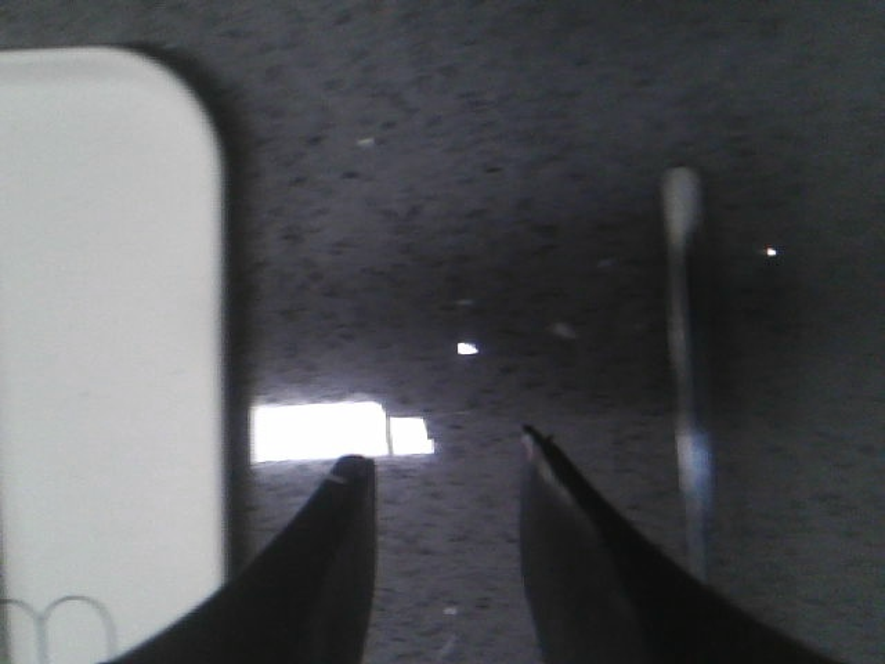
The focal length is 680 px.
How much more must the gripper move forward for its fingers to be level with the tray at <109, 303>?

91 millimetres

What side-to-side motion aligns the claw with the tray at <109, 303>?

left 100 millimetres

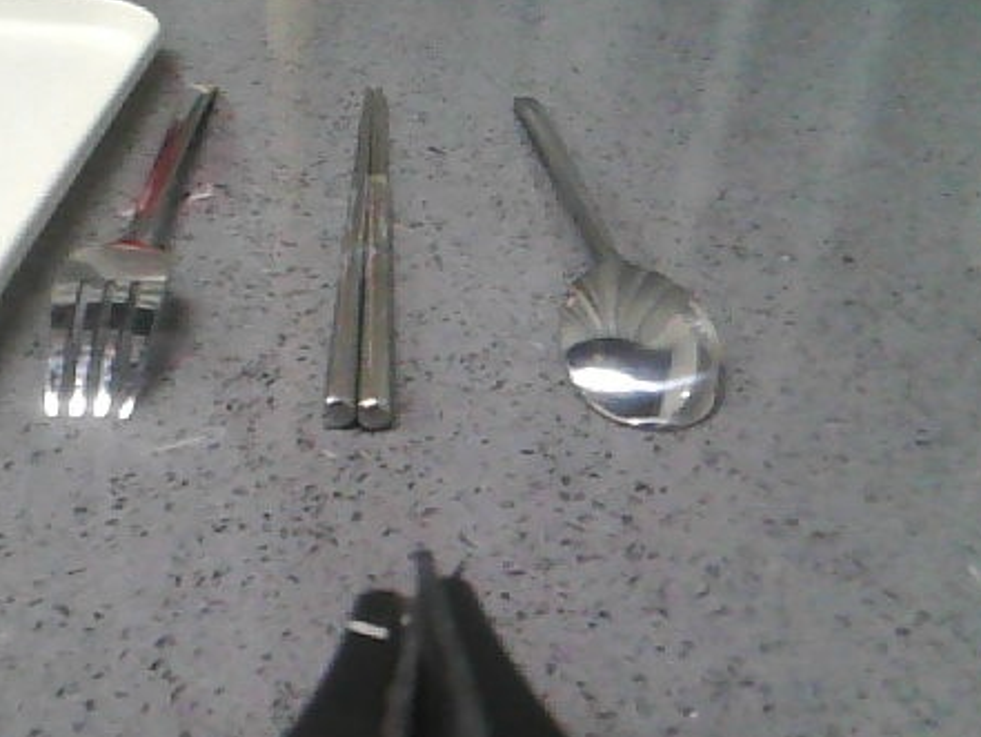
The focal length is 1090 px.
How much more must the gripper move forward for its fingers to be level with the silver fork at <125, 286>?

136 millimetres

What side-to-side motion aligns the claw with the silver fork at <125, 286>?

left 65 millimetres

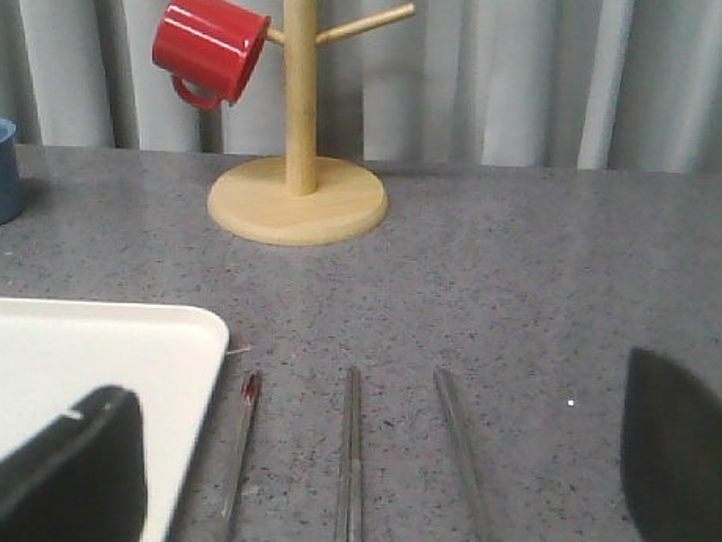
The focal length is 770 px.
How much more must the gripper move forward for its fingers to be level with the fork at <234, 468>?

220 millimetres

What side-to-side motion aligns the claw with the fork at <234, 468>?

left 74 millimetres

